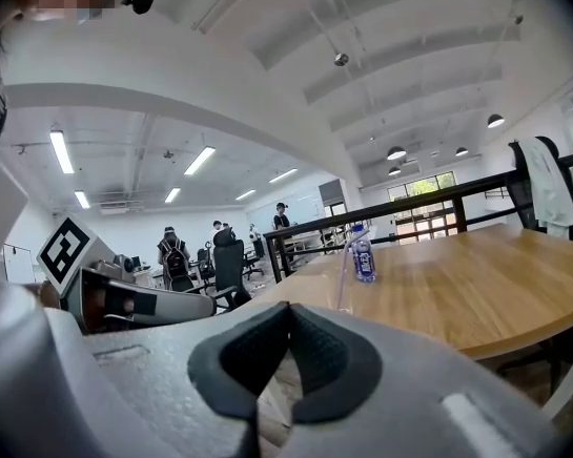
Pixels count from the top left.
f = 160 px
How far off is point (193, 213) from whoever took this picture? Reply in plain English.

Around 20.1 ft.

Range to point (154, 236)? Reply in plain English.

The depth is 16.2 ft.

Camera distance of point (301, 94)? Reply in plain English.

About 9.6 ft.

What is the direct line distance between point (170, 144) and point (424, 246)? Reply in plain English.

approx 15.7 ft

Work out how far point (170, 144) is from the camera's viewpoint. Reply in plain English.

Approximately 10.1 ft.

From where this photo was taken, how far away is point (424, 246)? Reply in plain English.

Maybe 2.2 ft.

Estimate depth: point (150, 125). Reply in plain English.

Its depth is about 7.1 ft.

